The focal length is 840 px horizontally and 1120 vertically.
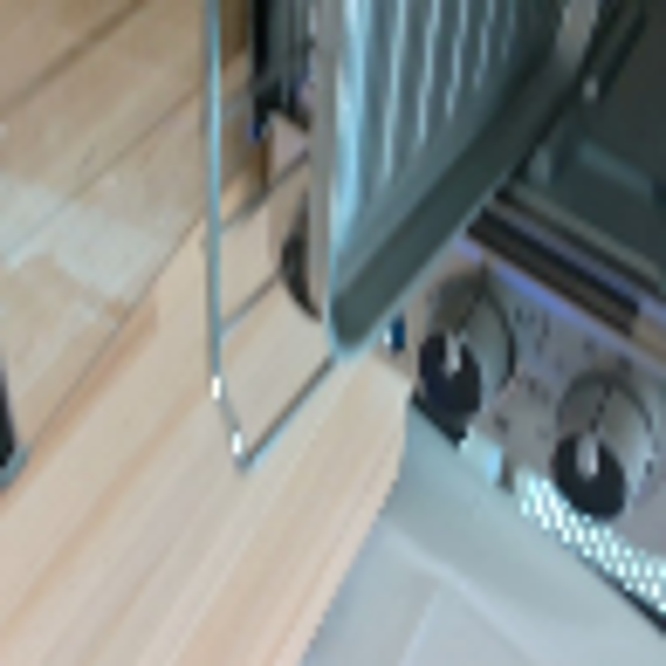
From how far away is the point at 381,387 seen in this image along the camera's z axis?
65.1cm

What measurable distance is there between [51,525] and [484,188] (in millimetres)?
195

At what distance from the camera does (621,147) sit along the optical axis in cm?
33.8

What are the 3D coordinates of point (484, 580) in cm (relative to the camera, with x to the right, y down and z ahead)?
(14.2, 17.4, 78.8)

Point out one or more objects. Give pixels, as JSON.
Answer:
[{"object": "ribbed tray", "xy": [435, 99]}]

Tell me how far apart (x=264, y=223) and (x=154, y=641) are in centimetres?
17.5

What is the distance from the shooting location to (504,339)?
0.324 meters

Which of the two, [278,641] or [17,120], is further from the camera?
[278,641]

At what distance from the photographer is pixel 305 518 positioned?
0.592 m

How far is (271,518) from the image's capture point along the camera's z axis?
53.7 cm

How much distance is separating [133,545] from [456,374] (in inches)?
6.76

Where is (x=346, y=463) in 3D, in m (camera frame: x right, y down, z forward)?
(0.010, 0.073, 0.634)

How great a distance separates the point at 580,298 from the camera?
30.7 centimetres

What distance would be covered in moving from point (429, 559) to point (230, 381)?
0.412 metres

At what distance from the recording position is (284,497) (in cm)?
54.8

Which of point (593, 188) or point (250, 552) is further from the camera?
point (250, 552)

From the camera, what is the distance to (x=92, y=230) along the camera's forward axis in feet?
1.004

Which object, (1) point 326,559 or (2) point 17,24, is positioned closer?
(2) point 17,24
